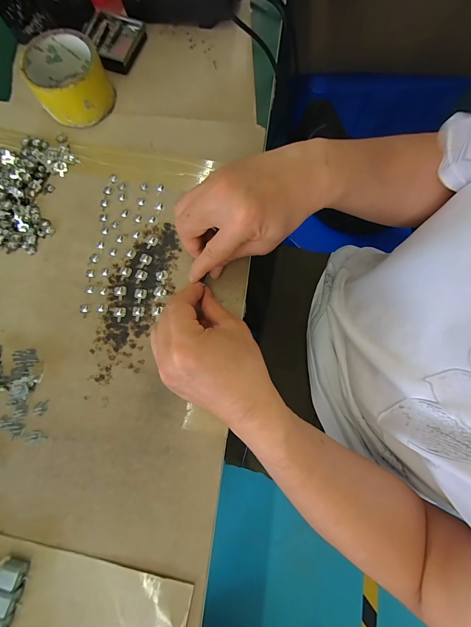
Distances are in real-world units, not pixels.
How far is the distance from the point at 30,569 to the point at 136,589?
98mm

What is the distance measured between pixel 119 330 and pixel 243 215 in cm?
17.7

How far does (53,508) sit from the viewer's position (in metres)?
0.263

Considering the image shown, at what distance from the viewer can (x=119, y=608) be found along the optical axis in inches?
9.70

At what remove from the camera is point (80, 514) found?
0.862 feet

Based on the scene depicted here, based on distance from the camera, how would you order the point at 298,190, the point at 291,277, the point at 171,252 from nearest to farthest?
the point at 298,190
the point at 171,252
the point at 291,277

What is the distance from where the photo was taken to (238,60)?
0.360m

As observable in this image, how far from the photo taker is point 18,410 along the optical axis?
280 mm

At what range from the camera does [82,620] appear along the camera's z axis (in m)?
0.244

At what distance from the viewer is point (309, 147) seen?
0.249 meters

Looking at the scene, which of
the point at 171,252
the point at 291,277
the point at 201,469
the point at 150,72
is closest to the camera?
the point at 201,469

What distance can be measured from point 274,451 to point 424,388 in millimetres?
155

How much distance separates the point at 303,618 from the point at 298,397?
3.221 ft

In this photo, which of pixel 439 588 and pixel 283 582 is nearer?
pixel 439 588

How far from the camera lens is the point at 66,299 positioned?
30.2cm

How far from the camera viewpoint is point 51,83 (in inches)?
13.82

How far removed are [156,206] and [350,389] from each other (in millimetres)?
322

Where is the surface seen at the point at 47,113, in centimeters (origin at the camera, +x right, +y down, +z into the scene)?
(-23.0, -24.5, 34.0)

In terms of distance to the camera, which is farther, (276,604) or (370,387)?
(276,604)

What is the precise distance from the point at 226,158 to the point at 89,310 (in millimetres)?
238

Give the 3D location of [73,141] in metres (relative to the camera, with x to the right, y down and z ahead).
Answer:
(-0.199, -0.212, 0.341)

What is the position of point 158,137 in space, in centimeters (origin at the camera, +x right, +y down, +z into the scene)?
(-9.3, -21.3, 33.6)
